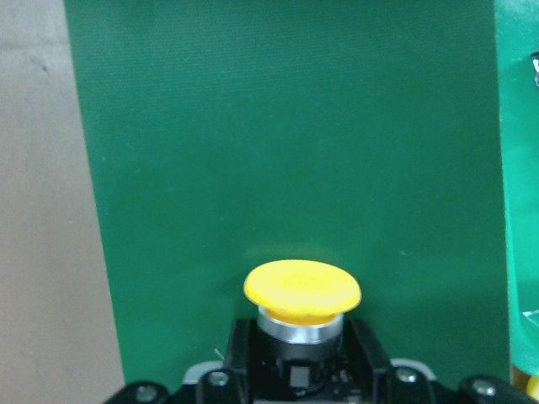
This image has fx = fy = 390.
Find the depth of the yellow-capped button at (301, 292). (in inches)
around 5.1 inches
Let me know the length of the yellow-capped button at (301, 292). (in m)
around 0.040 meters
